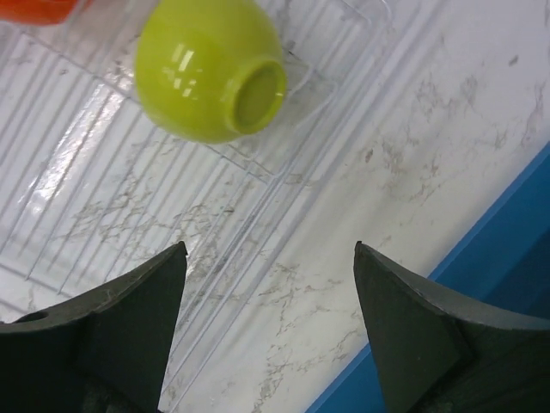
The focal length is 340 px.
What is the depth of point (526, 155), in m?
0.36
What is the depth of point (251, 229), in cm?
34.0
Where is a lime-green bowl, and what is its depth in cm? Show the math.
Position in the image: (210, 77)
Endpoints: (135, 71), (284, 71)
Size in the image = 284 − 135 = 149 px
Real size ≈ 9.2 cm
Depth = focal length × real size / size in the image = 340 × 9.2 / 149 = 21.0 cm
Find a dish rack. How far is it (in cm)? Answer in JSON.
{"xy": [101, 189], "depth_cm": 31.6}
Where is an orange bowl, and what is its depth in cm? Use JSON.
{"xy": [43, 16], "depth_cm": 22.2}
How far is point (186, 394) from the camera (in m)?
0.37
